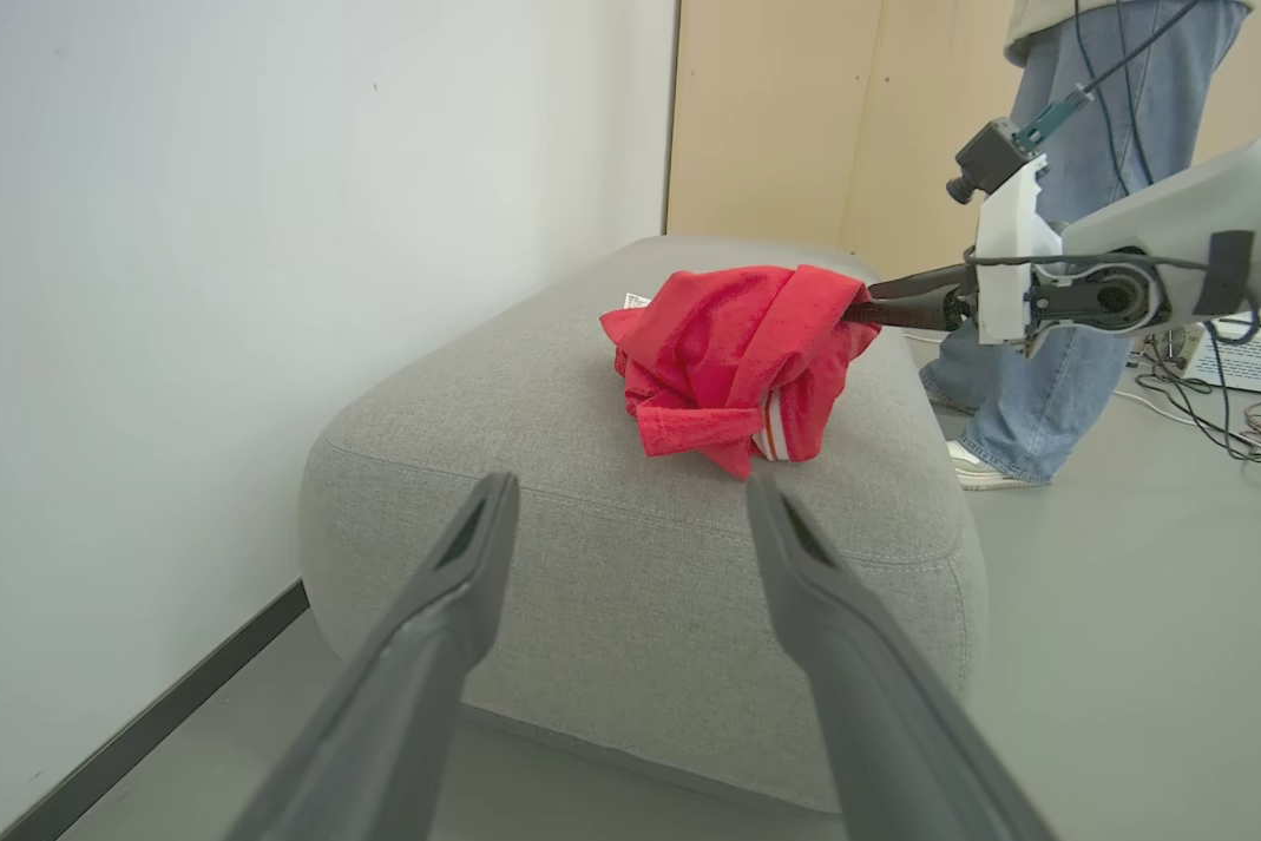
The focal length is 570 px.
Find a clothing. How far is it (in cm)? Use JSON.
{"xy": [739, 355], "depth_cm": 40.7}
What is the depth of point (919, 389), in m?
0.621
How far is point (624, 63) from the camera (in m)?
1.512
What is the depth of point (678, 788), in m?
0.615
